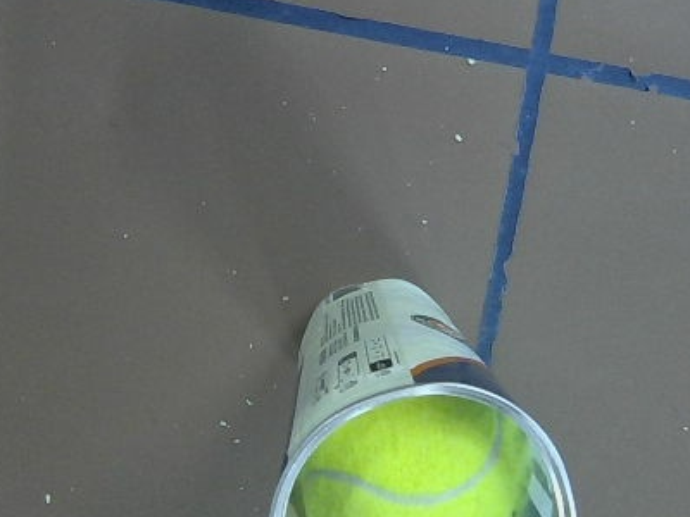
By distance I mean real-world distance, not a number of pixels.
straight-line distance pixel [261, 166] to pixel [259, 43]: 2 inches
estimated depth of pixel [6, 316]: 16 inches
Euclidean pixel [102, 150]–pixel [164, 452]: 6 inches
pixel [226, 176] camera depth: 16 inches
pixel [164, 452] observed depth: 16 inches
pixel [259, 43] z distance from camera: 15 inches
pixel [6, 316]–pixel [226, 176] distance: 5 inches
